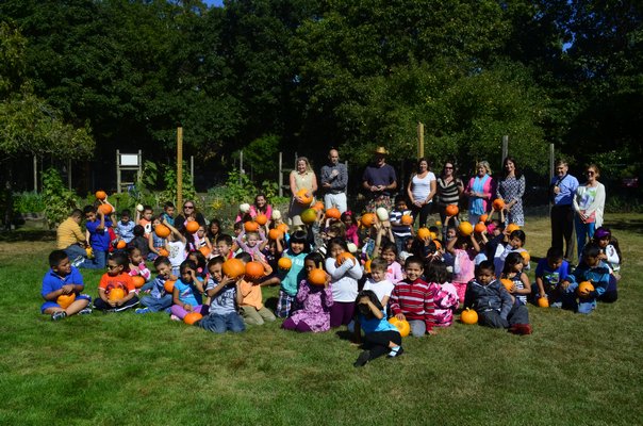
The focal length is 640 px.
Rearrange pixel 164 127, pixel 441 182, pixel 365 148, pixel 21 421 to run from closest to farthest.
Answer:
pixel 21 421, pixel 441 182, pixel 365 148, pixel 164 127

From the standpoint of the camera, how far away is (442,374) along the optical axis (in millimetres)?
6043

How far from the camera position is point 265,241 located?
1013 cm

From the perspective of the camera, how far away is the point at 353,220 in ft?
35.2

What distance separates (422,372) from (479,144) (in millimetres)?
16072

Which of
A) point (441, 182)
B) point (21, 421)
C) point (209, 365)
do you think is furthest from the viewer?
point (441, 182)

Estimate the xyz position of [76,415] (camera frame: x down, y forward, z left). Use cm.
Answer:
(161, 505, 195)

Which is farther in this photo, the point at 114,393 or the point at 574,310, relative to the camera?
the point at 574,310

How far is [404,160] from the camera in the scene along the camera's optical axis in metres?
24.1

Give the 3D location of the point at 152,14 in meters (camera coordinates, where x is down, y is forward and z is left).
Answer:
(-14.86, 47.66, 12.63)

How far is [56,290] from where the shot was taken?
27.4 ft

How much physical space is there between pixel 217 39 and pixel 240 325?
129ft

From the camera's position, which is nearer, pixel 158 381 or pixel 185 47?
pixel 158 381

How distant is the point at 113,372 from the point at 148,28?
136 ft

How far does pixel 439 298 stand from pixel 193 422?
3.82 m

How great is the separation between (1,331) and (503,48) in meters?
35.6

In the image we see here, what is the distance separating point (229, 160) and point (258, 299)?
125ft

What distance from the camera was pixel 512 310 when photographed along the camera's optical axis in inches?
311

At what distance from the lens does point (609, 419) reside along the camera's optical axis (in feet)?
16.3

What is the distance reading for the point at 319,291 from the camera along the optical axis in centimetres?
784

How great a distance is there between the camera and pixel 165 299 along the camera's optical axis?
880cm

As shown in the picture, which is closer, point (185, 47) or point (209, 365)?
point (209, 365)

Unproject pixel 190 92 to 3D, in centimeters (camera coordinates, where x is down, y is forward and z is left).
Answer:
(-805, 4241, 875)
